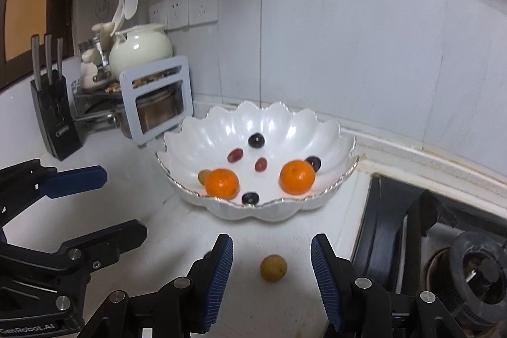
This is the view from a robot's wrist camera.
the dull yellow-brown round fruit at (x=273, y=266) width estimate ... 2.6 cm.
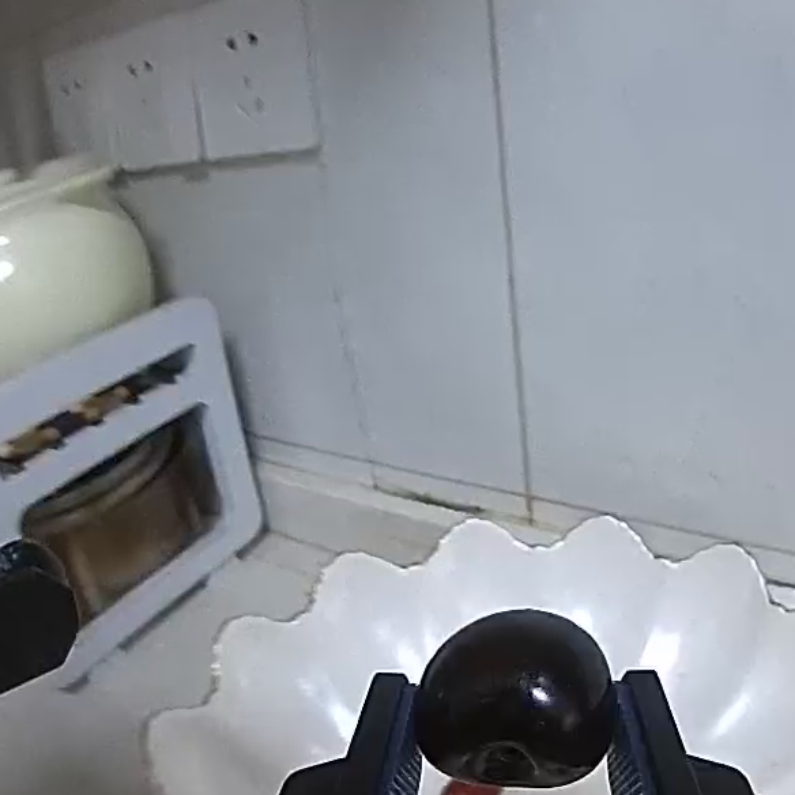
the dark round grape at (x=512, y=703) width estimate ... 2.8 cm.
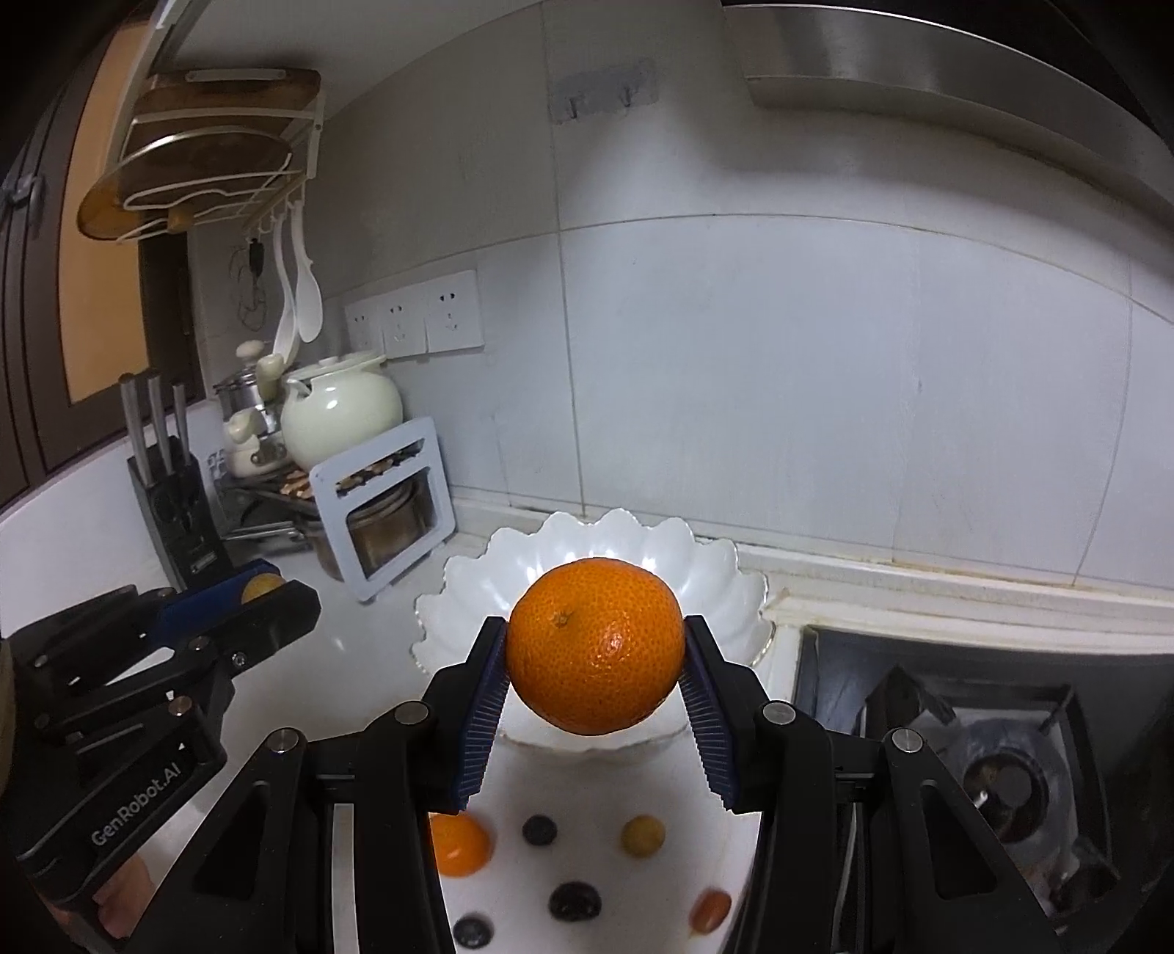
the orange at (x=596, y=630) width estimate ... 4.3 cm.
